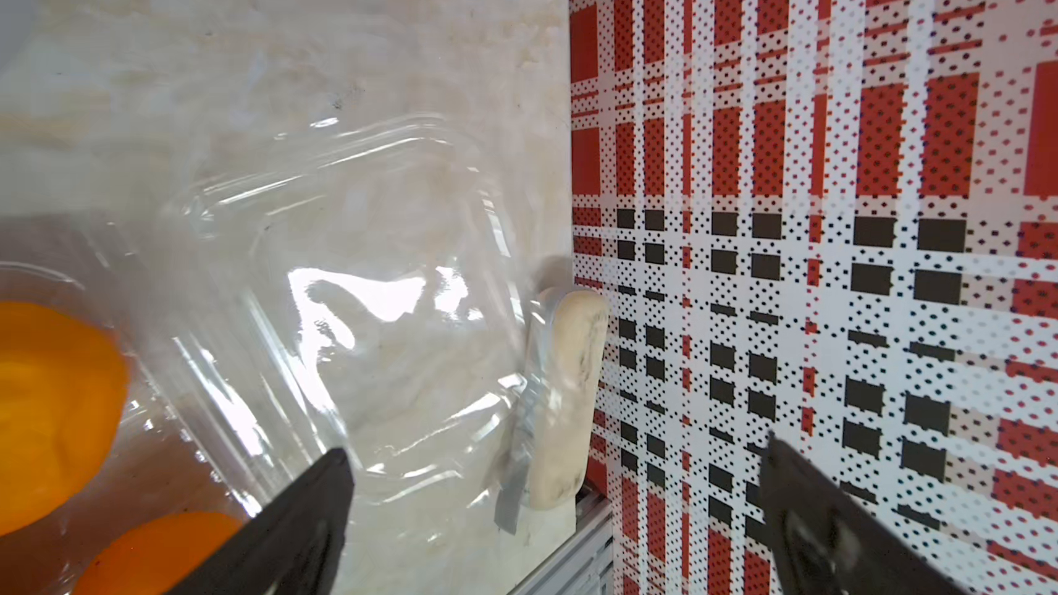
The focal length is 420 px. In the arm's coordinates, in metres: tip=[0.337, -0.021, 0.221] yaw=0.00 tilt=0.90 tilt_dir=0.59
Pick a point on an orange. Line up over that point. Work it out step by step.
Orange: pixel (159, 550)
Going straight down, the gripper lands at: (286, 326)
Gap right in the image ≈ -0.057 m
Gap up in the image ≈ -0.072 m
Image right, in the arm's axes = (cos(yaw), sin(yaw)) = (cos(0.00), sin(0.00)) = (1.000, 0.000)
Image up, in the arm's axes = (-sin(yaw), cos(yaw)) = (0.000, 1.000)
Move = gap right * image right + gap up * image up = -0.057 * (1.000, 0.000) + (-0.072) * (0.000, 1.000) = (-0.057, -0.072) m
Target = tip + move = (0.337, -0.021) + (-0.057, -0.072) = (0.280, -0.093) m
Distance to move = sqrt((-0.057)^2 + (-0.072)^2) = 0.092 m
Lined up to begin with (within 0.02 m)? 0.092 >= 0.02, so no
